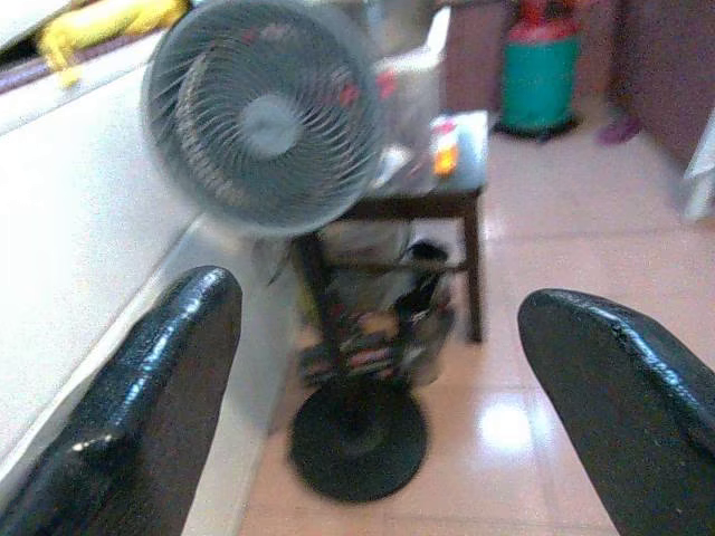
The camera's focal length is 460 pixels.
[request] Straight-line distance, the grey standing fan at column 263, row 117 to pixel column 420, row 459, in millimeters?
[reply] 699mm
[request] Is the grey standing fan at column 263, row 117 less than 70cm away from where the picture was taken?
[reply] yes
